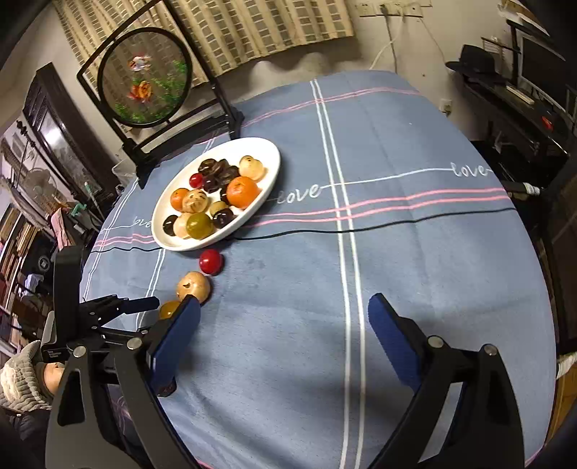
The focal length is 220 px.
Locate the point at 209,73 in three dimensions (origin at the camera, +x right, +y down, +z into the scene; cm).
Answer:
(-18.2, -38.7, 40.2)

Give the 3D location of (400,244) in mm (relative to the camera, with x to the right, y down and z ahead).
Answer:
(117, 9, 204)

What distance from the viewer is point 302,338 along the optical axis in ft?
0.633

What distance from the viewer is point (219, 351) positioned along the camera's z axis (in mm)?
211

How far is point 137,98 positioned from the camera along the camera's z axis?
411mm

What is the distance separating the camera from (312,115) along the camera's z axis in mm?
407

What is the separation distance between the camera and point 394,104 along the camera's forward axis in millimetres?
342

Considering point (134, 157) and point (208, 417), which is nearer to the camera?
point (208, 417)

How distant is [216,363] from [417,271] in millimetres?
227

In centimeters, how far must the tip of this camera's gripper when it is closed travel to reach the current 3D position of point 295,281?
10.3

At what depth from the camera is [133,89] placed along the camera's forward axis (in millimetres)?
386

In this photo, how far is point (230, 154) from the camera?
0.413 meters

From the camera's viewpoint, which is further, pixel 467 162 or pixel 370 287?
pixel 467 162

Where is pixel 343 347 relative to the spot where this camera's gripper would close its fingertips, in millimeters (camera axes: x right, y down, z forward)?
(49, 63, 45)

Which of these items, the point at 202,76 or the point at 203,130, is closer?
the point at 203,130

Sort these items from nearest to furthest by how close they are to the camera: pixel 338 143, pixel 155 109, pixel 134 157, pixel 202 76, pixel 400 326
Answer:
1. pixel 400 326
2. pixel 338 143
3. pixel 155 109
4. pixel 134 157
5. pixel 202 76

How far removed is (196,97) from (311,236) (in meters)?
1.204

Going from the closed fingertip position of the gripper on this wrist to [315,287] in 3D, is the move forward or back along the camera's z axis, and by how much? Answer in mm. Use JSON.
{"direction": "forward", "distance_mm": 89}

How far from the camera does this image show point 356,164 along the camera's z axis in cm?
28.9

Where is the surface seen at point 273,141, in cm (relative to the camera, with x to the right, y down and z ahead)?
(-2.4, -18.5, 40.7)

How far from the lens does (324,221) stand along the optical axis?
0.852ft

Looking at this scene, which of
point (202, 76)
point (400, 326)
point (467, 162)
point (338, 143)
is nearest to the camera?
point (400, 326)

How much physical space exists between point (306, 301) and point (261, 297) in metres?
0.051

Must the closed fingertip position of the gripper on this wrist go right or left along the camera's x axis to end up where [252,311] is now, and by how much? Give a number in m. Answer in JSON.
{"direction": "left", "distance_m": 0.037}

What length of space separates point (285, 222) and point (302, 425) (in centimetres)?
23.2

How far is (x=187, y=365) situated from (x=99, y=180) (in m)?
1.730

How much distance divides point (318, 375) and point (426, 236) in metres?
0.172
